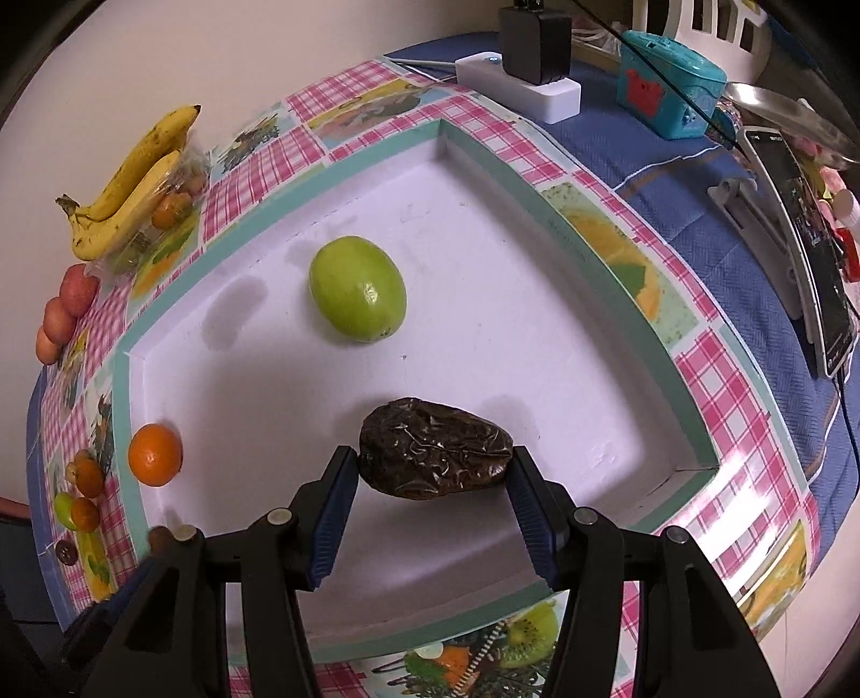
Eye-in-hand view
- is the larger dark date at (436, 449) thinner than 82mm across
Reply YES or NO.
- YES
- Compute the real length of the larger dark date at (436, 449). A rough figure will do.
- about 5cm
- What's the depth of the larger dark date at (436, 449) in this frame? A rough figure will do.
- about 11cm
